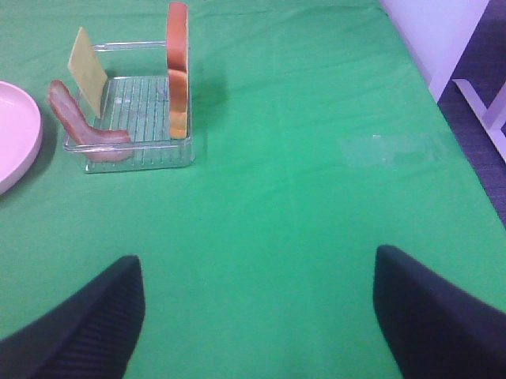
How far does the bacon strip located at [175, 124] sit to either side of the jaws in centimetres?

left: 8.4

The bacon strip located at [175, 124]: still ahead of the fingertips after they advance 14 cm in the direction they face? True or false?

true

